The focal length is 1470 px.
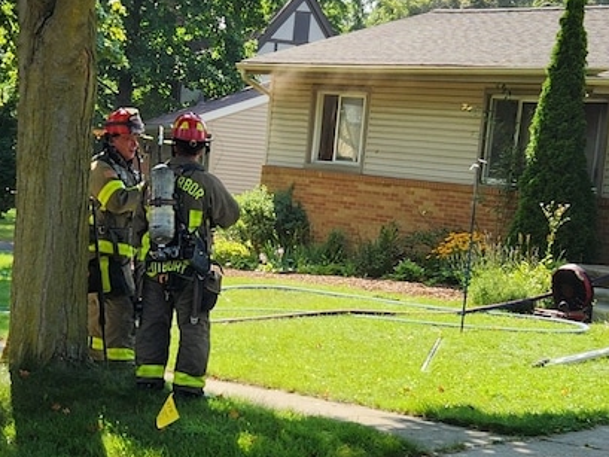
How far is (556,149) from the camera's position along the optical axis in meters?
20.3

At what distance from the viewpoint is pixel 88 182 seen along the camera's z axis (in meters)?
9.93

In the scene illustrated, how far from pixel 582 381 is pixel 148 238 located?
4368 mm

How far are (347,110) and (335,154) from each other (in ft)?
2.36

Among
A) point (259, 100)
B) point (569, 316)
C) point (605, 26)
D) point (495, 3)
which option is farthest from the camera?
point (495, 3)

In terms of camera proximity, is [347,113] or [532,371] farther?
[347,113]

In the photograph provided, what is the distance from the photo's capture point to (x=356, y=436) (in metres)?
9.47

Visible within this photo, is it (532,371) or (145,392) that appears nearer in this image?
(145,392)

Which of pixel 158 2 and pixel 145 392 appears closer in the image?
pixel 145 392

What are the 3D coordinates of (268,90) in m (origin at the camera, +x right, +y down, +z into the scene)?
(-0.61, -2.30, 24.73)

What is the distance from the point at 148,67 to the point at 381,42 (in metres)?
20.5

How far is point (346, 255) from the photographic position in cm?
2275

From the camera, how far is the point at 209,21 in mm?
45549

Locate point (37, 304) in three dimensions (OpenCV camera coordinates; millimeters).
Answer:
(-1788, 508, 9760)

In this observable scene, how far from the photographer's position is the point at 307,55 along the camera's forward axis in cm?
2452

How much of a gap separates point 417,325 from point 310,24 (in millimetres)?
31532

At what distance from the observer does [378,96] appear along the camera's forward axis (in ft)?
77.2

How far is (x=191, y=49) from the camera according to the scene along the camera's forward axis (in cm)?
4665

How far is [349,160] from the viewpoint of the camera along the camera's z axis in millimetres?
24072

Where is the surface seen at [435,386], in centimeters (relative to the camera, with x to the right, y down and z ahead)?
(102, 125, 1177)

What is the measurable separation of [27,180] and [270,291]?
8.76m

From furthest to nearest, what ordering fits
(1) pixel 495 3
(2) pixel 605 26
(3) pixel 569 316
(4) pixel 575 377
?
1. (1) pixel 495 3
2. (2) pixel 605 26
3. (3) pixel 569 316
4. (4) pixel 575 377

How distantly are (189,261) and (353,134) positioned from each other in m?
14.6
